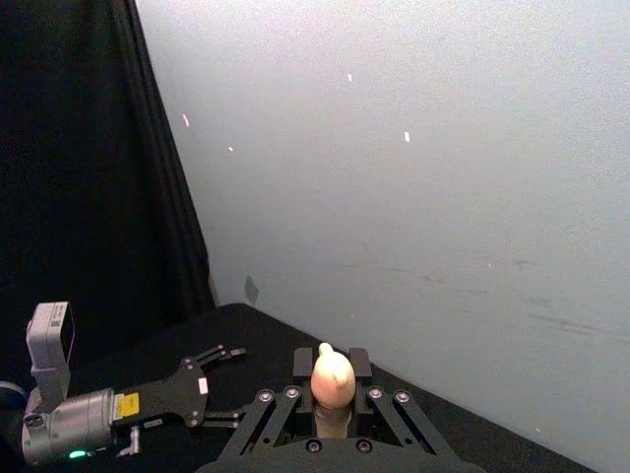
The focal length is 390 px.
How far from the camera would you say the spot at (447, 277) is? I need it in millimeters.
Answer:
around 479 mm
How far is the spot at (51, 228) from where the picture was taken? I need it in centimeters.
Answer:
around 85.2 cm
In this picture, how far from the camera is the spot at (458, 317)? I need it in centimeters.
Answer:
around 48.5 cm
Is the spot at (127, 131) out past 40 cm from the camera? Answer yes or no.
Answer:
yes
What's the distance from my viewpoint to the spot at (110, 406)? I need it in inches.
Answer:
around 15.7 in
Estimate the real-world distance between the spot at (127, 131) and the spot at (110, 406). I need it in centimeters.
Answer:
around 72.3 cm
